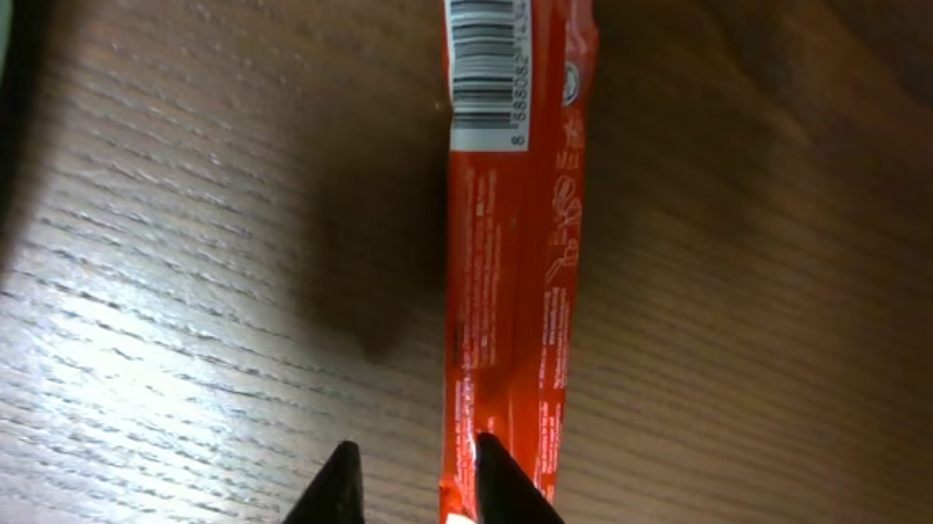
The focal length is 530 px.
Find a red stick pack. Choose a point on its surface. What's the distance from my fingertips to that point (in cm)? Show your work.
Where the fingertips would meet: pixel (404, 484), depth: about 9.5 cm
Red stick pack: pixel (517, 244), depth: about 10.3 cm
Ahead = object depth - fingertip depth = 10.3 - 9.5 = 0.8 cm
Right of the fingertips: about 2.2 cm
Down from the fingertips: about -4.4 cm
Straight-line distance = sqrt(ahead^2 + right^2 + down^2) = sqrt(0.8^2 + 2.2^2 + (-4.4)^2) = 5.0 cm
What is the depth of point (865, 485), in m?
0.16
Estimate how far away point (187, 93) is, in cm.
9.6
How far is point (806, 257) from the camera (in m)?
0.13
